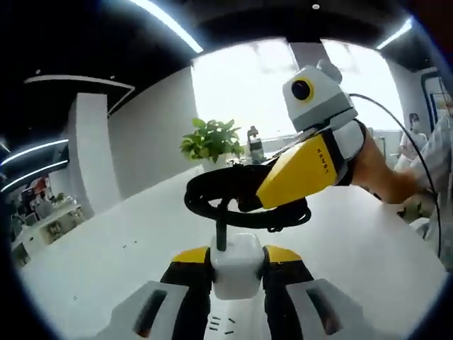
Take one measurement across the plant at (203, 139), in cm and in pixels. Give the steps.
Real size ≈ 33.4 cm
Edges: (183, 139), (239, 141)
Apparent size = √((239 - 183)² + (141 - 139)²) = 56 px
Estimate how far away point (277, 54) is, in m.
1.671
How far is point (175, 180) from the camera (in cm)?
112.9
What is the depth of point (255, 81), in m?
1.889
